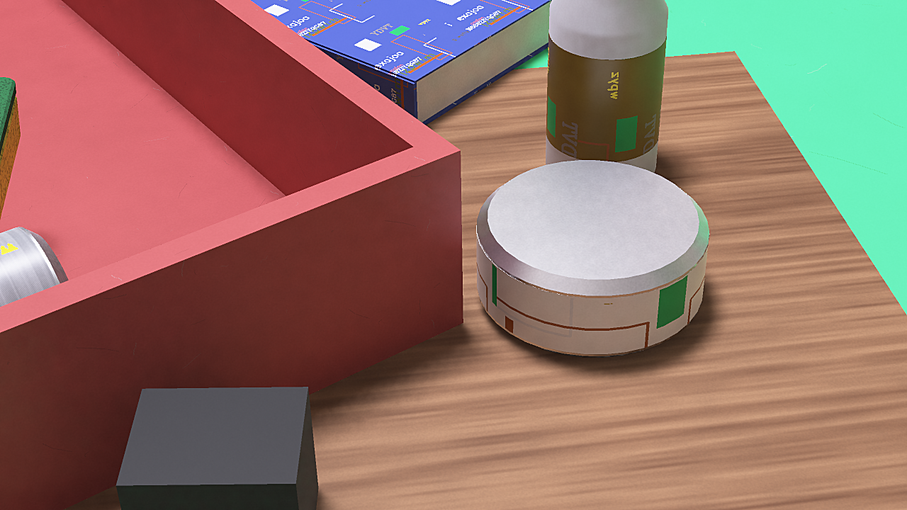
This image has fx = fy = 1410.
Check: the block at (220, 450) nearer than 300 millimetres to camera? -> no
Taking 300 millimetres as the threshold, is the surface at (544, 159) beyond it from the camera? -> yes
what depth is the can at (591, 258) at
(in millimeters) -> 493 millimetres
